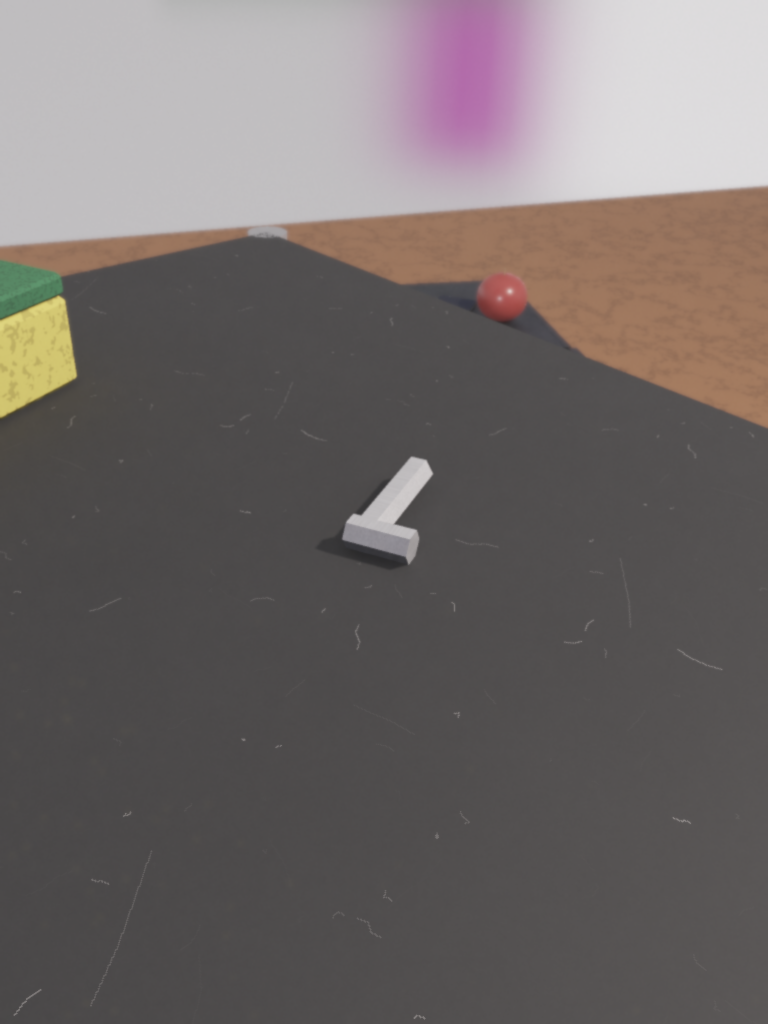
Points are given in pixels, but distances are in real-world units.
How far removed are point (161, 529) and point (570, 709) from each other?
9.8cm

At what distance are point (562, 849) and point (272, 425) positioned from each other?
14.6 centimetres

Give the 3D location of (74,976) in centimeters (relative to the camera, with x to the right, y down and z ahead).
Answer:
(-4.0, 6.0, 12.5)

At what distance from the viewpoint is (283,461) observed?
240 mm

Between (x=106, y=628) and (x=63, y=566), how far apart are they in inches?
0.95

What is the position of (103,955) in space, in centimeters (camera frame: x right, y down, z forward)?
(-3.7, 5.9, 12.7)

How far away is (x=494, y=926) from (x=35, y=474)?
15.5 centimetres

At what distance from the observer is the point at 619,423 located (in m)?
0.263

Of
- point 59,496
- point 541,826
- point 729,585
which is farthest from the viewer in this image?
point 59,496

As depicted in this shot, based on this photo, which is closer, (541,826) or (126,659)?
(541,826)

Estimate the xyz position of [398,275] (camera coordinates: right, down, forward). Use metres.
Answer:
(0.063, -1.035, 4.193)

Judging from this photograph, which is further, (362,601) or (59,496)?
(59,496)

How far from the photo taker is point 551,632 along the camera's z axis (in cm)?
18.6

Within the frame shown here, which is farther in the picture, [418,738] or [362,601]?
[362,601]

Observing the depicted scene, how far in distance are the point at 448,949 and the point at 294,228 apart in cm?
486.2

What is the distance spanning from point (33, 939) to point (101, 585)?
7.9 centimetres

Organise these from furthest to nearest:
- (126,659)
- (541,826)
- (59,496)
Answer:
(59,496)
(126,659)
(541,826)

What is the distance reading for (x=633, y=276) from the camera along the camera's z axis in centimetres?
427.3

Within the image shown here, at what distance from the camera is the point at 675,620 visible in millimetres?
191

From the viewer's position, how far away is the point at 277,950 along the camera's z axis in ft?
0.421

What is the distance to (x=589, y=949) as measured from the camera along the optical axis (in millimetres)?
130

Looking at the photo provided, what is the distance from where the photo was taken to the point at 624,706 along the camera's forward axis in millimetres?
170

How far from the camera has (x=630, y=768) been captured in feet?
0.517
